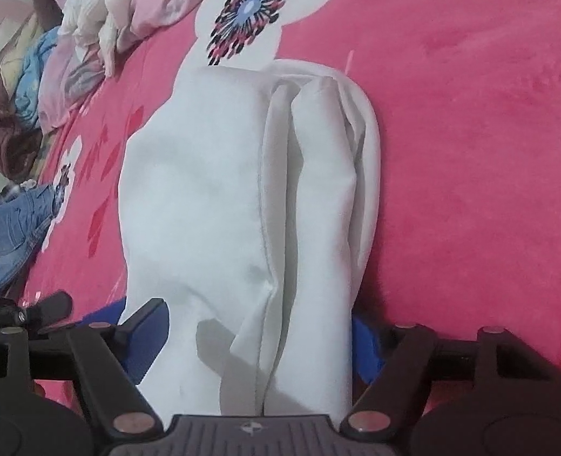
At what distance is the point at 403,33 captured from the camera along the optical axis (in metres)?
0.177

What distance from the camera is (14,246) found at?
736 mm

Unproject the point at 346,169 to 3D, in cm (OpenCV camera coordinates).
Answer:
(2.2, -1.9, 13.1)

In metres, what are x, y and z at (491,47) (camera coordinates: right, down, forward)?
(0.088, -0.073, 0.138)

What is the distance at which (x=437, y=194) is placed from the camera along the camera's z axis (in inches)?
5.53

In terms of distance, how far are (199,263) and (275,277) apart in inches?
1.41

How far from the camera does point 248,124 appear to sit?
0.139 meters

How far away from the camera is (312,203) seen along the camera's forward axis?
5.12 inches

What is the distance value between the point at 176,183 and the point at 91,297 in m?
0.292

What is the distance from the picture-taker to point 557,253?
0.100 meters

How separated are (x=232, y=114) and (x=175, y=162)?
0.035 m

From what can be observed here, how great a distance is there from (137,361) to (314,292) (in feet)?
0.180

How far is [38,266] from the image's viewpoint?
70.2 centimetres

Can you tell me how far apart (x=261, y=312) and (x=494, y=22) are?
15.0cm

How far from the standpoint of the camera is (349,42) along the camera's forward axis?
20.7cm

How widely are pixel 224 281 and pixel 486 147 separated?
0.105 meters

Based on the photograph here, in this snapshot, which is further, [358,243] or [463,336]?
[358,243]

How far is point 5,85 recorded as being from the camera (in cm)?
103.7

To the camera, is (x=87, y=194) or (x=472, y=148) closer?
(x=472, y=148)

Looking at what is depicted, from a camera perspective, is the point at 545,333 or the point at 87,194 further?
the point at 87,194

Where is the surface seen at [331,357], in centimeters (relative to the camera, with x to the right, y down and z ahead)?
(1.5, 3.7, 11.2)

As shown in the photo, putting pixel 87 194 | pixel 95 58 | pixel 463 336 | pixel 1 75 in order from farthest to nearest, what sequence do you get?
pixel 1 75, pixel 95 58, pixel 87 194, pixel 463 336

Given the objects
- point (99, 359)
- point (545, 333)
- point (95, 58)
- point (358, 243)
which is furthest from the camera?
point (95, 58)
